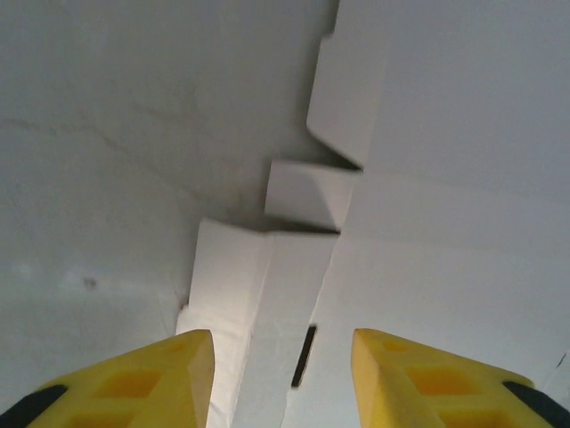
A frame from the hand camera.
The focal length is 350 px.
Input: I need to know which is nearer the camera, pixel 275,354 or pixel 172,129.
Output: pixel 172,129
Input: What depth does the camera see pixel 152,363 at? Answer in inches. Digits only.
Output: 2.8
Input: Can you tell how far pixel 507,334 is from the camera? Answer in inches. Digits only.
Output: 8.0
